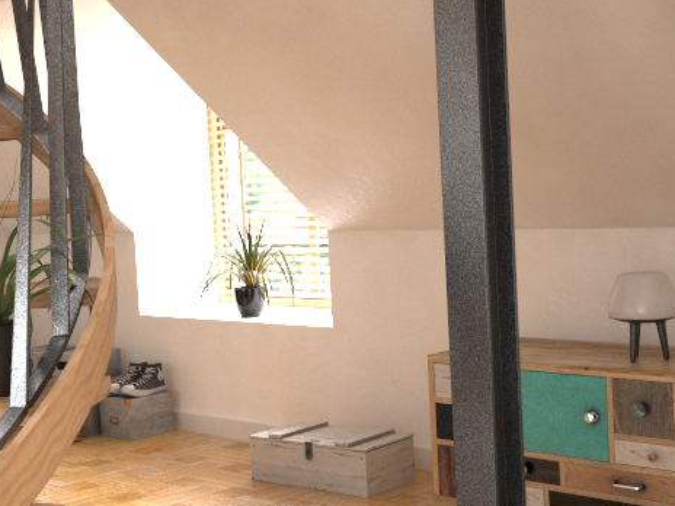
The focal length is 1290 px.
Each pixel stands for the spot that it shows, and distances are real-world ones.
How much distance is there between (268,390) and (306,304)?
0.76 m

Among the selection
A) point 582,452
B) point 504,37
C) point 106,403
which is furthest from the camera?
point 106,403

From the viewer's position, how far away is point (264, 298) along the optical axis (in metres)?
6.79

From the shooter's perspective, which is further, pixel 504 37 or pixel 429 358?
pixel 429 358

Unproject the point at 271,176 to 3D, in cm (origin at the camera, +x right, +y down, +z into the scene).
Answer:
(-38, -43, 734)

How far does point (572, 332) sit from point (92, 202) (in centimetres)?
245

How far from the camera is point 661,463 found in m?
4.46

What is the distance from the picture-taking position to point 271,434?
5.71m

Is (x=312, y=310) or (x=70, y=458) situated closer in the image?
(x=70, y=458)

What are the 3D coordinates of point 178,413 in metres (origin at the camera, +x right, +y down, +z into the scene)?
(-0.87, 0.88, 7.00)

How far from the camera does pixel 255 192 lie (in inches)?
293

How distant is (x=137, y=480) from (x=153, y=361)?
4.45 ft

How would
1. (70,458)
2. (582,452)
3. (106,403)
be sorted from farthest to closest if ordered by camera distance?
(106,403) → (70,458) → (582,452)

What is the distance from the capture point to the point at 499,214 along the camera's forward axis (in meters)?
3.60

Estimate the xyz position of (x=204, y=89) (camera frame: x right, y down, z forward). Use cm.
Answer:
(-57, -70, 548)

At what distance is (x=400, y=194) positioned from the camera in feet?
18.4

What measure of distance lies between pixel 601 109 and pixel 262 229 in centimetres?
267

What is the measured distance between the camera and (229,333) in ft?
21.9

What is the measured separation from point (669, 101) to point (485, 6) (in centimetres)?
107

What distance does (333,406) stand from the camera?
246 inches

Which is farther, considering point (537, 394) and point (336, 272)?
point (336, 272)

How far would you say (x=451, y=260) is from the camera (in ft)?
11.7

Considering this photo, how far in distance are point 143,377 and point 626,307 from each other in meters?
3.07
